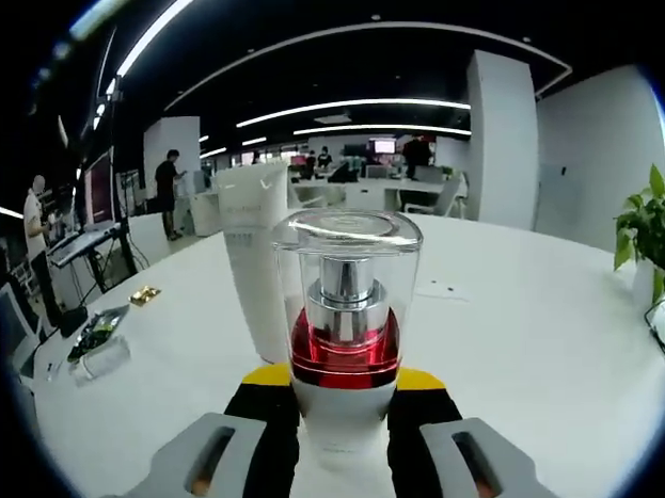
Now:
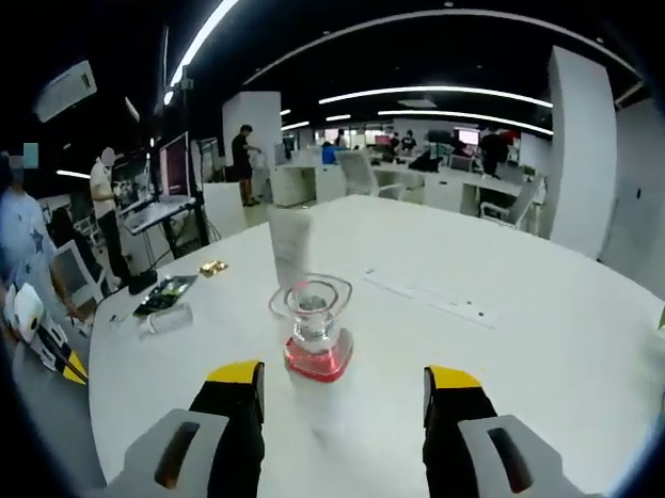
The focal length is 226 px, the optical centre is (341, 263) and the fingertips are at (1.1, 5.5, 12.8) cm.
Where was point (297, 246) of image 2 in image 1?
[263, 211]
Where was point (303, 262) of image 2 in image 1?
[272, 235]
